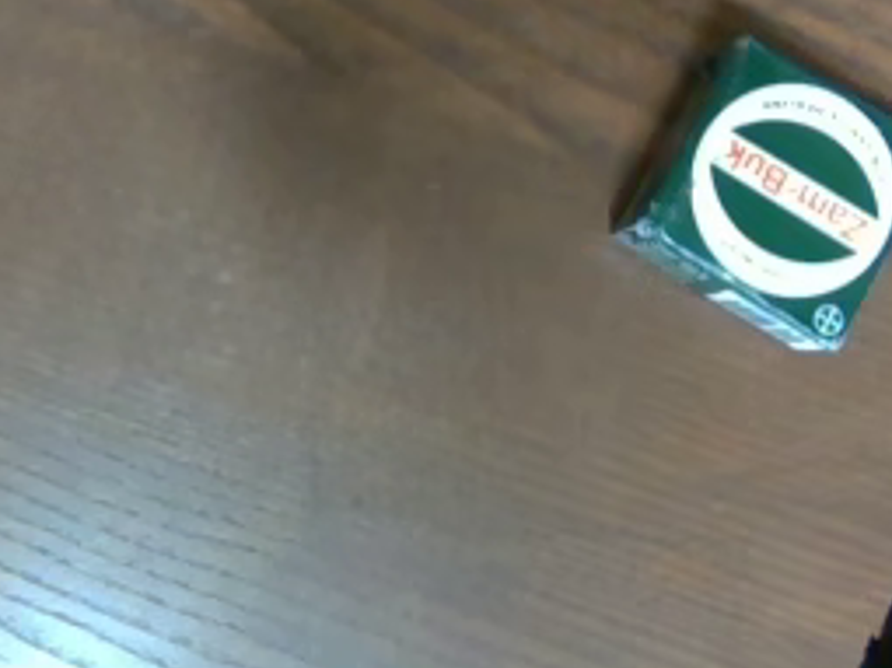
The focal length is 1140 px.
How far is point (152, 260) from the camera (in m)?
0.317
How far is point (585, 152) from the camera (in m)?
0.324
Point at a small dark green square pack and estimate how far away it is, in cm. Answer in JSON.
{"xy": [771, 208], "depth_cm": 29.8}
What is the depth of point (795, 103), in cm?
29.9
